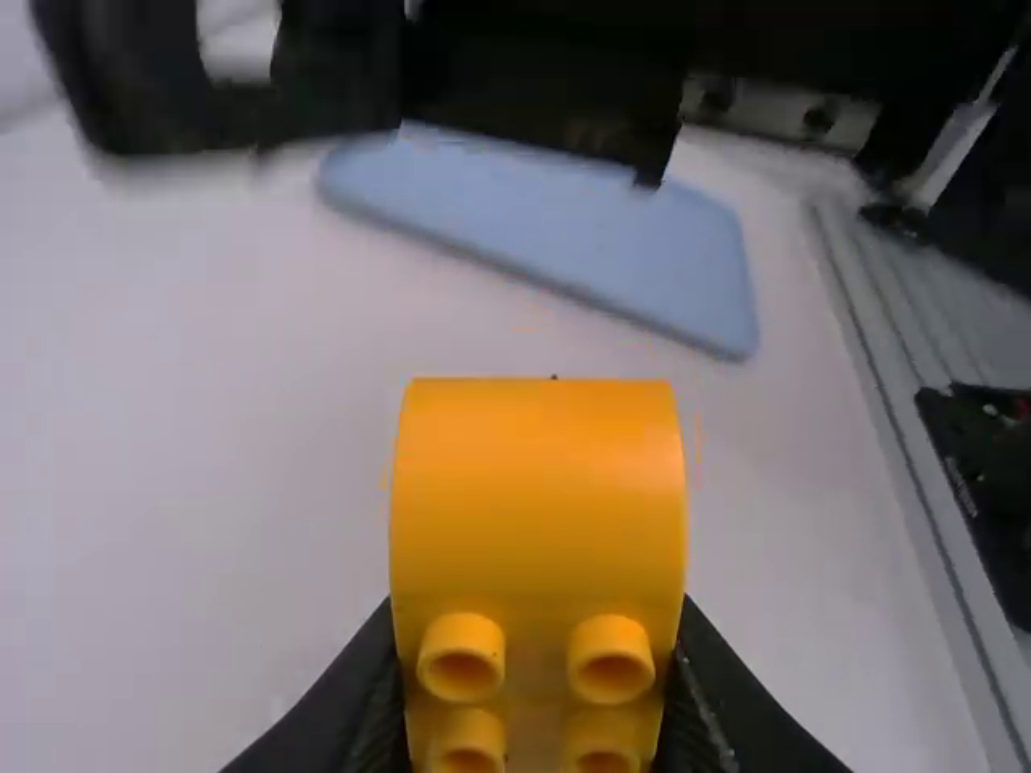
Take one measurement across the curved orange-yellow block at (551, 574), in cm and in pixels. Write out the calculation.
Actual size ≈ 3.3 cm
Endpoints: (390, 574), (685, 574)
Size in pixels = 685 - 390 = 295 px
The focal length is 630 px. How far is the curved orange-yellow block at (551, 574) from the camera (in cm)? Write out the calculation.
Depth = focal length · actual size / size in pixels = 630 · 3.3 / 295 = 7.0 cm
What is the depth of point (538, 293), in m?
0.476
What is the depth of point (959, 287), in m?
0.746
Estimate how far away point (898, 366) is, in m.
0.564
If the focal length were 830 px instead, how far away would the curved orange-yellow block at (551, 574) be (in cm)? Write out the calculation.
Depth = focal length · actual size / size in pixels = 830 · 3.3 / 295 = 9.3 cm
